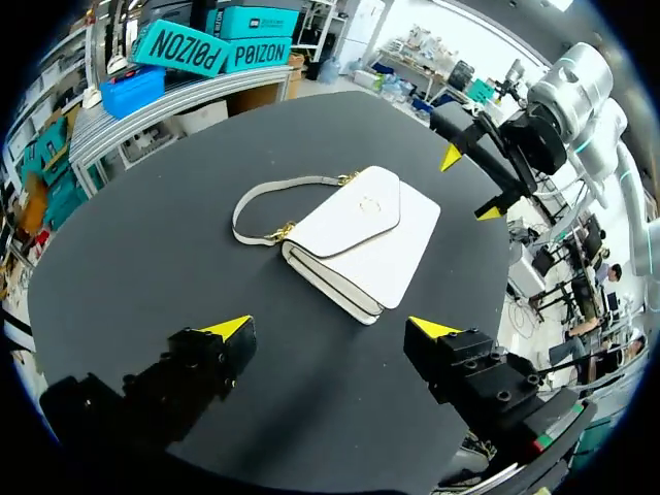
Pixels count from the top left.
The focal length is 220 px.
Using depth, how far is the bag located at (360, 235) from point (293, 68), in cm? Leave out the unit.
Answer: 108.0
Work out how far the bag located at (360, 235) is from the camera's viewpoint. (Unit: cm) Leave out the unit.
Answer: 22.6
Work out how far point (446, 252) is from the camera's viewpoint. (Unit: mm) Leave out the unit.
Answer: 335
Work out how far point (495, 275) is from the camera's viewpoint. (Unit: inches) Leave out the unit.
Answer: 13.6
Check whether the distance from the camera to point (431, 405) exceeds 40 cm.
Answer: nope
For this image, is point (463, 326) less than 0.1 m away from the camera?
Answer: nope
